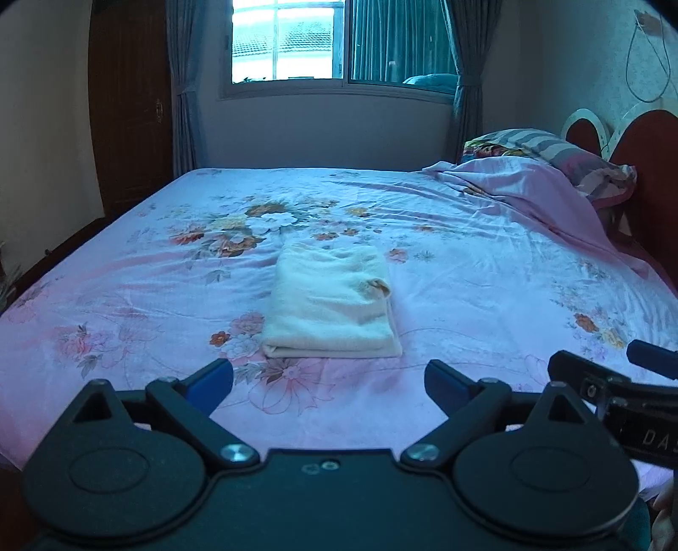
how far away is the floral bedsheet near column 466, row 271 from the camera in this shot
Approximately 62.4 cm
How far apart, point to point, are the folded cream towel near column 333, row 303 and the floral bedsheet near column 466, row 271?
Approximately 32.7 cm
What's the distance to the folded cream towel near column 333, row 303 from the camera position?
Approximately 47.2 cm
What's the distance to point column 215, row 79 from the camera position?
Approximately 177.4 cm
